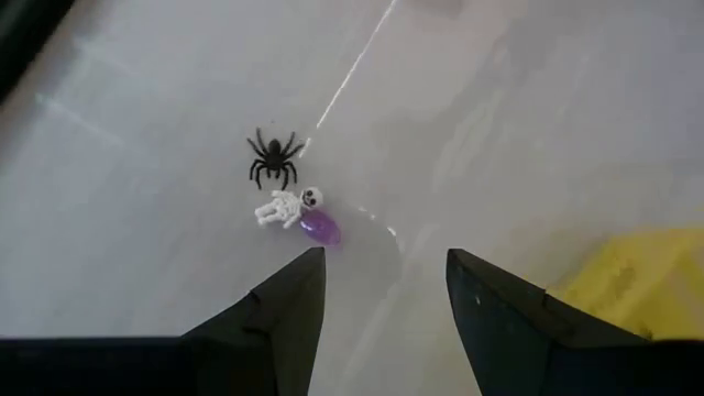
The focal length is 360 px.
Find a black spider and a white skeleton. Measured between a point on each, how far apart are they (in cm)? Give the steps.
Black spider: at (275, 157), depth ~ 18.6 cm
White skeleton: at (284, 209), depth ~ 18.0 cm
Difference in the image plane ~ 2.8 cm
Depth difference = 18.6 - 18.0 = 0.6 cm
Distance = sqrt(difference in the image plane**2 + depth difference**2) = sqrt(2.8**2 + 0.6**2) = 2.9 cm
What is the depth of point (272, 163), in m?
0.186
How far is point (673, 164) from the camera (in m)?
0.231
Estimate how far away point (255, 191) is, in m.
0.187
